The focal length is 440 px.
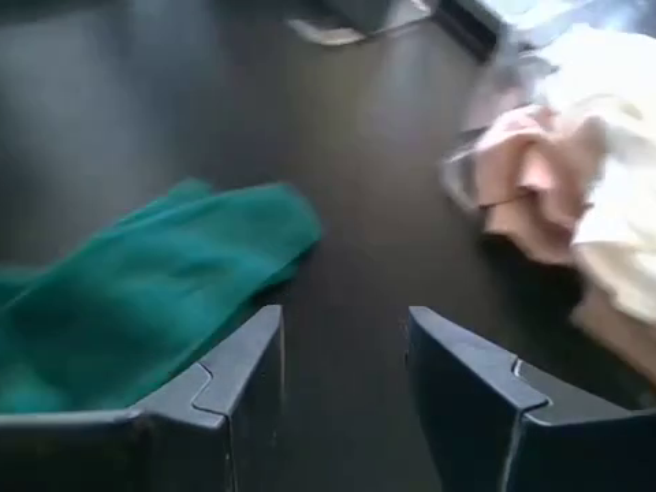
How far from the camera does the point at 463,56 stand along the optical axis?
0.385m

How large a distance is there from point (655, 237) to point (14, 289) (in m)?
0.306

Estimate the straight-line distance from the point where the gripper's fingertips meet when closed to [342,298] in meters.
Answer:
0.138

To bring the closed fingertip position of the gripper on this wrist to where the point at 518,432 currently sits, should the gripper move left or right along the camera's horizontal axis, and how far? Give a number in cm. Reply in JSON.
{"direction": "right", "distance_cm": 2.1}

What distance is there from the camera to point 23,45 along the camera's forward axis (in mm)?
282

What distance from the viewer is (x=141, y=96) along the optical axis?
284 millimetres

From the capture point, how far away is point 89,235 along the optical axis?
0.230 meters

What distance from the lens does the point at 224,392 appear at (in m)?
0.063

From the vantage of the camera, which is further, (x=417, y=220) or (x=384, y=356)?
(x=417, y=220)

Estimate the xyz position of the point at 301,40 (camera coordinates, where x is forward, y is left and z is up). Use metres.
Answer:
(0.348, 0.021, 0.162)

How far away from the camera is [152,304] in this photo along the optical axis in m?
0.196

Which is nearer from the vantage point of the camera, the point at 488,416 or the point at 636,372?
the point at 488,416

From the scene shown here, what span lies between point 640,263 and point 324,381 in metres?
0.170

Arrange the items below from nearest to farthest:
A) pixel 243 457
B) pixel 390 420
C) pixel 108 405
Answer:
pixel 243 457 < pixel 108 405 < pixel 390 420

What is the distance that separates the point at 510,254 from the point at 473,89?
153 millimetres

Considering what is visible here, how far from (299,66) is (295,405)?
0.243 m

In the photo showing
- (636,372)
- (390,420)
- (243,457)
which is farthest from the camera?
(636,372)

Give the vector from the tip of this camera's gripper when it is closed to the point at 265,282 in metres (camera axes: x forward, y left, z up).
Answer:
(0.121, 0.038, 0.000)

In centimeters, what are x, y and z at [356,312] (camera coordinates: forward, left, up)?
(24.4, -1.5, -3.6)

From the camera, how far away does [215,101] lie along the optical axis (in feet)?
0.971

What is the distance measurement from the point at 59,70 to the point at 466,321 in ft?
0.983

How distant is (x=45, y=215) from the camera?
229 millimetres

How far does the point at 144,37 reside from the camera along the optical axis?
0.311 m

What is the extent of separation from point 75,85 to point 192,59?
0.261 feet

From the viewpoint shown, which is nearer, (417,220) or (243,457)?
(243,457)

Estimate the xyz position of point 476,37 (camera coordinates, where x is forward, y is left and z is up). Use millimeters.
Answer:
(400, -131, 185)

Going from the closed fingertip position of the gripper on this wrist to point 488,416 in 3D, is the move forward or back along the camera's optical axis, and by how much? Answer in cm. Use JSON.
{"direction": "back", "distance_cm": 4.1}
